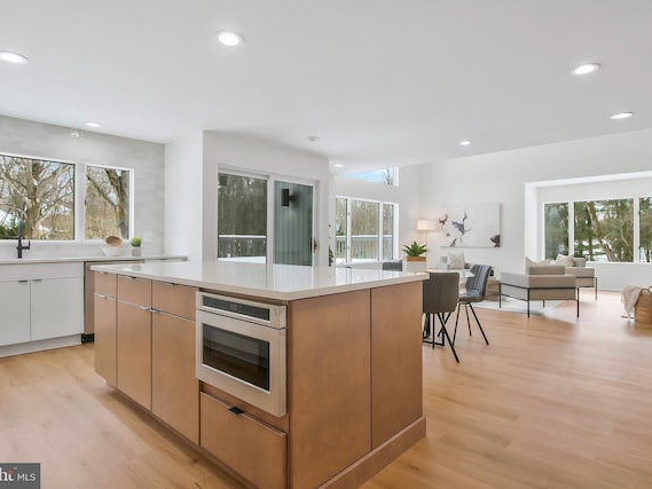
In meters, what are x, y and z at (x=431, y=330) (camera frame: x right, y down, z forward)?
(1.23, 1.00, 4.56)

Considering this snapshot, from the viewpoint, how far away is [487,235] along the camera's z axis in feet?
30.8

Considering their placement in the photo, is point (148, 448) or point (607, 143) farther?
point (607, 143)

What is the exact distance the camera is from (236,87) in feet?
10.6

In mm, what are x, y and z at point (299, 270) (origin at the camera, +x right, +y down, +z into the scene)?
(-161, 161, 2391)

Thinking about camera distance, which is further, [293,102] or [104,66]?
[293,102]

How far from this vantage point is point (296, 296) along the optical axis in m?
1.48

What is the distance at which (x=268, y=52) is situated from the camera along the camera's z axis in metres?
2.63

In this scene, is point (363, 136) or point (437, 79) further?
point (363, 136)

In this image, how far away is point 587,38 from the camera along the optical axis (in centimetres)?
243

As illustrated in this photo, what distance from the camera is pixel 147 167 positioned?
5053 millimetres

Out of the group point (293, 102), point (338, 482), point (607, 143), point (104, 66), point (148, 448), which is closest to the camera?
point (338, 482)

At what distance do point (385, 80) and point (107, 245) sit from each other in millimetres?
3680

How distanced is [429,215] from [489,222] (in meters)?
1.63

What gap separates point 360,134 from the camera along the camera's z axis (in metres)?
4.71

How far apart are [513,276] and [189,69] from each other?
536 cm

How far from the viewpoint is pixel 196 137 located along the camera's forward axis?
15.2 ft

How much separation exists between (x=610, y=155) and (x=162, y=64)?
27.6 feet

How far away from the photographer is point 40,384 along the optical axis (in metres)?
2.98

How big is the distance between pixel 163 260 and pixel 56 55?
8.39ft

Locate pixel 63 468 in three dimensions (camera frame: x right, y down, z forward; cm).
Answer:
(-127, 109, 190)

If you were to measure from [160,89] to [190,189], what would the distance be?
1.59m

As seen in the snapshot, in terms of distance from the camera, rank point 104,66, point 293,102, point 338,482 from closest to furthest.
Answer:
point 338,482 → point 104,66 → point 293,102
